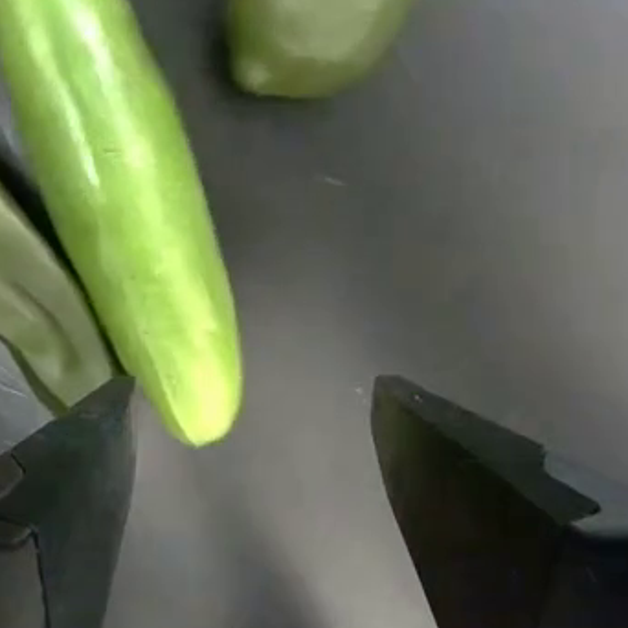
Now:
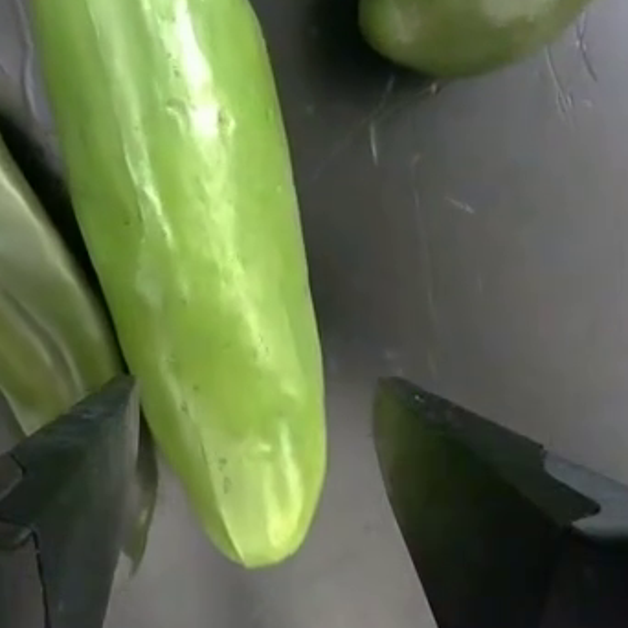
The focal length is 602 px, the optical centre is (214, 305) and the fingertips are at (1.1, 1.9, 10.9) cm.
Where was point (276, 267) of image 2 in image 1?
[191, 247]
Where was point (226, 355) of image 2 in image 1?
[163, 308]
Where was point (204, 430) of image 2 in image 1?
[156, 357]
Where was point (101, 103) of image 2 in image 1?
[62, 156]
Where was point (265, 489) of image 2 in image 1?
[199, 386]
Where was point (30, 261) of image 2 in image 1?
[27, 260]
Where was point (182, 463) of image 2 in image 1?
[146, 386]
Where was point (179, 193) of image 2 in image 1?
[120, 207]
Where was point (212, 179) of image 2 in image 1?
[141, 195]
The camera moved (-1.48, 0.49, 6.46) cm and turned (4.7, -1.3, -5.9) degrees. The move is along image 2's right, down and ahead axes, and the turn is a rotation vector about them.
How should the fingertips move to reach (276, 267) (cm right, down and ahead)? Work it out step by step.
In image 1: (191, 247)
Lens distortion: small
Without the rotation = (191, 247) rotated by (-4.7, 1.3, 5.9) degrees = (208, 295)
Parallax in x = 208 - 276 = -68 px
Pixels from centre = 208 - 214 = -6 px
Depth = (focal length * move right - pixels from centre * move ahead) / parallax = (602 * (-1.48) - (-6) * 6.46) / (-68) = (-890.96 - (-38.76)) / (-68) = -852.2 / (-68) = 12.5 cm
Right of the camera = (x - centre x) * depth / focal length = (276 - 214) * 12.5 / 602 = 1.3 cm
Down from the camera = (y - centre y) * depth / focal length = (267 - 305) * 12.5 / 602 = -0.8 cm
Offset = (right, down, depth) - fingertips = (1.3, -0.8, 12.5) - (1.1, 1.9, 10.9) = (0.2, -2.7, 1.6) cm
Between the fingers? no
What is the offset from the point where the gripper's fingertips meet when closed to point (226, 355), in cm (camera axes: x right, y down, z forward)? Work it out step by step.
In image 1: (163, 308)
Lens distortion: small
Without the rotation = (163, 308) rotated by (-4.7, 1.3, 5.9) degrees = (174, 353)
Parallax in x = 174 - 226 = -52 px
Pixels from centre = 174 - 214 = -40 px
Depth = (focal length * move right - pixels from centre * move ahead) / parallax = (602 * (-1.48) - (-40) * 6.46) / (-52) = (-890.96 - (-258.4)) / (-52) = -632.56 / (-52) = 12.2 cm
Right of the camera = (x - centre x) * depth / focal length = (226 - 214) * 12.2 / 602 = 0.2 cm
Down from the camera = (y - centre y) * depth / focal length = (355 - 305) * 12.2 / 602 = 1.0 cm
Offset = (right, down, depth) - fingertips = (0.2, 1.0, 12.2) - (1.1, 1.9, 10.9) = (-0.9, -0.9, 1.3) cm
Between the fingers? maybe
